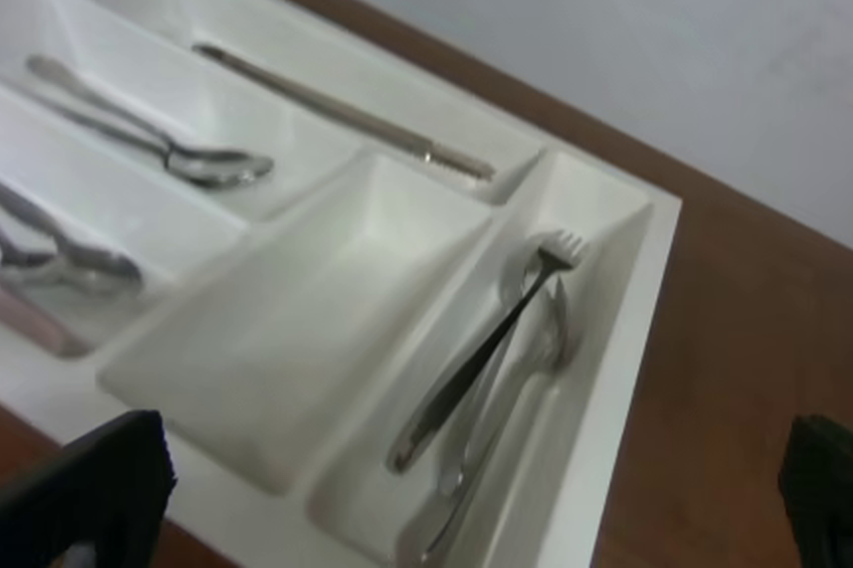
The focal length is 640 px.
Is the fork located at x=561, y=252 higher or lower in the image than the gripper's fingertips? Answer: Higher.
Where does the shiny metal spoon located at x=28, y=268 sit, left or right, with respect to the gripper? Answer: Left.
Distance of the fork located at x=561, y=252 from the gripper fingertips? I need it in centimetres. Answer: 30.4 cm.
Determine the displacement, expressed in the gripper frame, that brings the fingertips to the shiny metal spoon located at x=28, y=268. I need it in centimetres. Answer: Left 19.7 cm, down 7.0 cm, forward 17.3 cm.
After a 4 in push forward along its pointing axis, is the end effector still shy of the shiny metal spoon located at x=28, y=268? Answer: Yes.
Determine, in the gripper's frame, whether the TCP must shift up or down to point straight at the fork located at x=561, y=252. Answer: Down.
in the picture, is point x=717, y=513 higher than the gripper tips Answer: No.
